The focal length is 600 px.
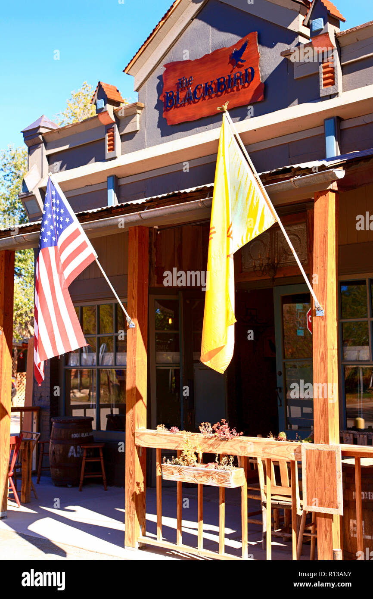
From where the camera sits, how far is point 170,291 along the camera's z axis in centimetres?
927

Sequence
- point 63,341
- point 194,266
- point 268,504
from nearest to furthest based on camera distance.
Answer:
point 268,504 < point 63,341 < point 194,266

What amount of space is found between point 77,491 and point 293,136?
573 centimetres

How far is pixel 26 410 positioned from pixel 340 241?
618 centimetres

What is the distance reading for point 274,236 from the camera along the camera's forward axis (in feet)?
26.3

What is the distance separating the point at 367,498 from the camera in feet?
16.1

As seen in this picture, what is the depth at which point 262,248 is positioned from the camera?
27.0 feet

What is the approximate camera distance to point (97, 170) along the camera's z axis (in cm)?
946

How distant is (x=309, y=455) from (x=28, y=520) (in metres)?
4.05

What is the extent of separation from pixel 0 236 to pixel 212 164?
2938mm

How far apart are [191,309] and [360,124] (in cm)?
391

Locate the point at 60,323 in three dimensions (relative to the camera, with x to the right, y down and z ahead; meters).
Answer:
(-1.19, 0.23, 5.71)

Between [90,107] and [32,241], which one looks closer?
[32,241]

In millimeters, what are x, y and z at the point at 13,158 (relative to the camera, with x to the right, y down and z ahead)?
(-8817, -7210, 30703)

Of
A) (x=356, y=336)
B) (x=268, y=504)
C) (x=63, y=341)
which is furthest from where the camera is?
(x=356, y=336)

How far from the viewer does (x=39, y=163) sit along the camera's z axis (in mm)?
10672

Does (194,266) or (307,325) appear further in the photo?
(194,266)

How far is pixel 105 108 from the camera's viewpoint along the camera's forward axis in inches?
374

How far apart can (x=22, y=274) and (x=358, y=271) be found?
24446 mm

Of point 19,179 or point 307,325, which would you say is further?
point 19,179

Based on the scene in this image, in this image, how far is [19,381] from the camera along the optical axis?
1141 inches

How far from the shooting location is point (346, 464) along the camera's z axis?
5090 millimetres
